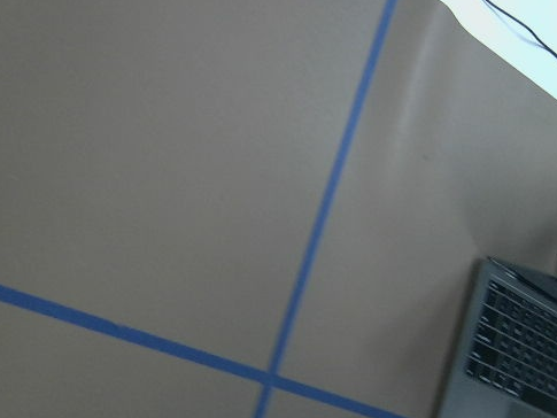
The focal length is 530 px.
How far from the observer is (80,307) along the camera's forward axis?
1.262 ft

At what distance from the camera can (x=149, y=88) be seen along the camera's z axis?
0.414 metres

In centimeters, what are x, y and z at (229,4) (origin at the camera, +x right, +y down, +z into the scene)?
(-4.1, -17.0, 44.7)

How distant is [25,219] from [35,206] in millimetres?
11

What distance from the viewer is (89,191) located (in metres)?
0.391

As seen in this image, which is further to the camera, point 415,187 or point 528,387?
point 528,387

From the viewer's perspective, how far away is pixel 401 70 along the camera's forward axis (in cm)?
52.3

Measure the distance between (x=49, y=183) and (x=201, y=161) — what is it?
113 mm

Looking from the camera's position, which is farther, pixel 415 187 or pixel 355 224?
pixel 415 187

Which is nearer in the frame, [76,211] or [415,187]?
[76,211]

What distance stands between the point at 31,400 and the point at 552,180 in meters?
0.571

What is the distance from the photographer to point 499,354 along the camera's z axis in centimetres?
55.1

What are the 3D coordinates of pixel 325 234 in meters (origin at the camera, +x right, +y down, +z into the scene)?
(0.042, 0.023, 0.477)

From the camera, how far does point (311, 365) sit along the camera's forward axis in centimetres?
46.3

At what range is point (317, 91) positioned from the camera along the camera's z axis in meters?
0.481

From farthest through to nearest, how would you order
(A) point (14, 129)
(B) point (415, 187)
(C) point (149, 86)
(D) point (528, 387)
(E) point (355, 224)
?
(D) point (528, 387) > (B) point (415, 187) > (E) point (355, 224) > (C) point (149, 86) > (A) point (14, 129)

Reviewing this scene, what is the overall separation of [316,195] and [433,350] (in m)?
0.199

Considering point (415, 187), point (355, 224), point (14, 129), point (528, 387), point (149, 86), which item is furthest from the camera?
point (528, 387)

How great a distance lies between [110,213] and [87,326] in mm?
84

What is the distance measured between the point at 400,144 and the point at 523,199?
0.177m

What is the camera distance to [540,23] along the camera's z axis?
0.786 meters

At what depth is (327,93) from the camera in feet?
1.591

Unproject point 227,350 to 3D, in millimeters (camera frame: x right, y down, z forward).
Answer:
(-41, 115, 431)
